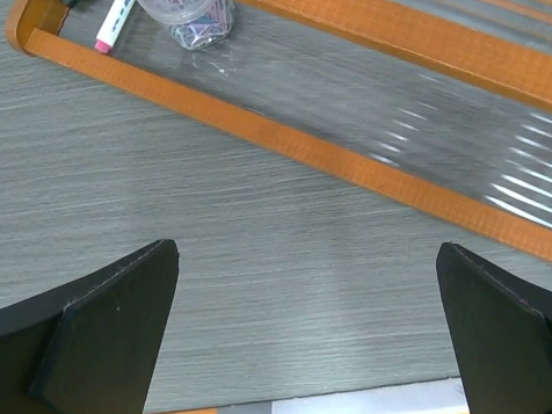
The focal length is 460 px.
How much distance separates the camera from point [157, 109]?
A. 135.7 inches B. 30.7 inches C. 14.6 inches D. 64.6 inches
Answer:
C
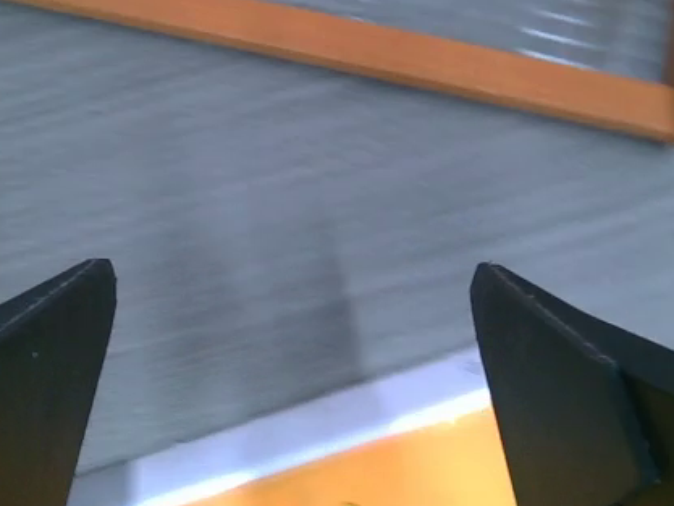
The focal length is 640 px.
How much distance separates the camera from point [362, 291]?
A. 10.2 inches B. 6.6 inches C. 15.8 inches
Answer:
A
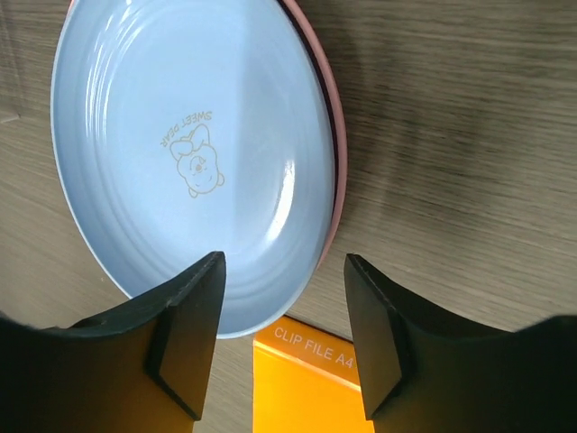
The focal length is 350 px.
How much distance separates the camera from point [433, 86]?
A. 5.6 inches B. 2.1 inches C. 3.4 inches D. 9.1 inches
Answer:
A
